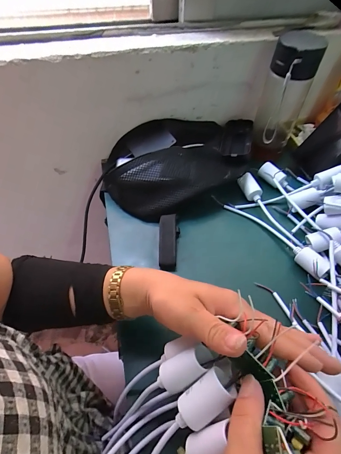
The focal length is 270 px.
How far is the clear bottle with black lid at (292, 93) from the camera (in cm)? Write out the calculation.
Edges: (306, 30), (255, 159)
Physical size ≈ 23.2 cm
Size in pixels = √((306 − 255)² + (159 − 30)²) = 139 px
Depth = focal length × physical size ÷ size in pixels = 270 × 23.2 ÷ 139 = 45.1 cm
